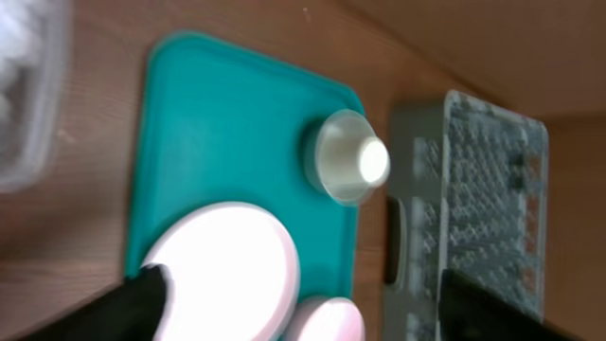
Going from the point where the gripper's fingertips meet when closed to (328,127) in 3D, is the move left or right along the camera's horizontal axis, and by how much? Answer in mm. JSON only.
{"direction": "right", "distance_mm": 31}

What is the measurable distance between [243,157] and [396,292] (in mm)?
345

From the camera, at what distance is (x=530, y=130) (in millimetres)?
688

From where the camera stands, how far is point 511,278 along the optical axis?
746mm

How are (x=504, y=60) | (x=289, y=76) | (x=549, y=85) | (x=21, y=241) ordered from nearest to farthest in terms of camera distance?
(x=21, y=241) < (x=289, y=76) < (x=504, y=60) < (x=549, y=85)

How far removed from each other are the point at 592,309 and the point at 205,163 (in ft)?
3.390

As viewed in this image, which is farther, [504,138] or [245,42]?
[504,138]

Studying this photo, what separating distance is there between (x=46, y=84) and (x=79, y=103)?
25mm

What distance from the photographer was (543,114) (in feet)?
2.683

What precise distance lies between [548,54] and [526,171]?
34.2 cm

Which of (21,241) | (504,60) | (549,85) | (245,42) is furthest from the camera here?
(549,85)

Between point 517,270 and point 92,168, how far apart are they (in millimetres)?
900

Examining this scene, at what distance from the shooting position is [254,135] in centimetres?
37.2

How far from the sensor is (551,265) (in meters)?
0.860

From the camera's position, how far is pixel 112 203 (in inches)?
11.32

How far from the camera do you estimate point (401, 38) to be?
525 millimetres

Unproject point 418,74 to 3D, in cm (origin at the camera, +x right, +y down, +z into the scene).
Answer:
(21.5, -18.4, 57.8)

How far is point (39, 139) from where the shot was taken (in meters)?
0.253

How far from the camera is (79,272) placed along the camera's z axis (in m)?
0.273

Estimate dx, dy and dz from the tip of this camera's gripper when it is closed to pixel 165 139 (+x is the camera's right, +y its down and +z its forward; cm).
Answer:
(-14.0, -6.6, 21.7)

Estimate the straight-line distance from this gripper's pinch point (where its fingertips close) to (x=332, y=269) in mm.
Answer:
382

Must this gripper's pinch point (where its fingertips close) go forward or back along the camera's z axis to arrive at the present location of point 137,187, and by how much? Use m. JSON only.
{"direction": "forward", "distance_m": 0.203}

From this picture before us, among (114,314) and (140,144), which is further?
(140,144)

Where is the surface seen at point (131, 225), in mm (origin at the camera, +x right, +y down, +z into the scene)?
(-168, 53, 297)

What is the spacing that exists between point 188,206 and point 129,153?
7.9 centimetres

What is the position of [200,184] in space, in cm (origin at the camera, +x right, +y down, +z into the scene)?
(-11.3, 1.3, 33.5)

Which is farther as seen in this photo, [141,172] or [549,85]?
[549,85]
